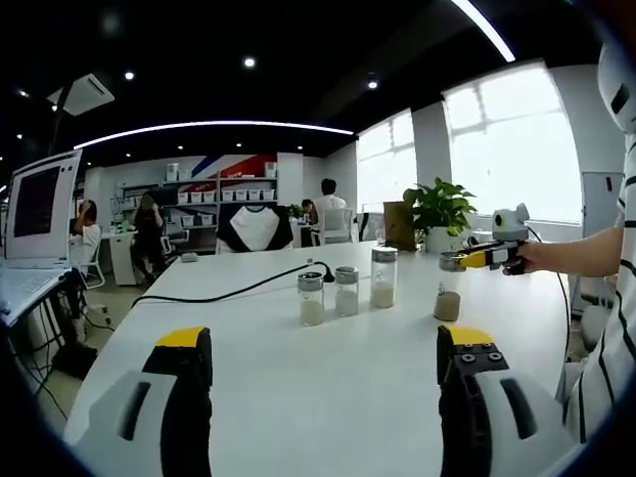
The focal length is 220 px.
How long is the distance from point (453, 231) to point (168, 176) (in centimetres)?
541.1

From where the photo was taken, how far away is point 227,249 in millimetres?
1189

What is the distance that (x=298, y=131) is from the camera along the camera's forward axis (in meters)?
4.58

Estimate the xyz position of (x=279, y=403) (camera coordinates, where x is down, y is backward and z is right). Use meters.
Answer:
(0.178, -0.178, -0.043)

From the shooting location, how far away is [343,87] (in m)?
2.65

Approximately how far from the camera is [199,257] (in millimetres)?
950

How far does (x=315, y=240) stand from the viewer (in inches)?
118.51

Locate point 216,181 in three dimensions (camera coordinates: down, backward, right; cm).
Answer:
(-136.7, -468.8, -248.8)

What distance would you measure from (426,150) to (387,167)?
3.346 ft

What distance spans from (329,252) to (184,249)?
4592 millimetres

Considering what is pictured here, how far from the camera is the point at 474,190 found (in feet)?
6.69

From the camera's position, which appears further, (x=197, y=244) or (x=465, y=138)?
(x=197, y=244)

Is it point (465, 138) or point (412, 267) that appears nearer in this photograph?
point (412, 267)

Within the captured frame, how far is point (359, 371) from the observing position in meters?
0.23

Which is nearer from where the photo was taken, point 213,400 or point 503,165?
point 213,400

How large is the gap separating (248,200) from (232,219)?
3.85m

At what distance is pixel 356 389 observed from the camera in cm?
19.9

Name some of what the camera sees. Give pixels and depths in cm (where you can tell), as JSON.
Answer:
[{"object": "black cable", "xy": [238, 291]}, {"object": "potted plant", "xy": [439, 208], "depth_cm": 86.5}, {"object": "laptop", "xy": [38, 212]}]
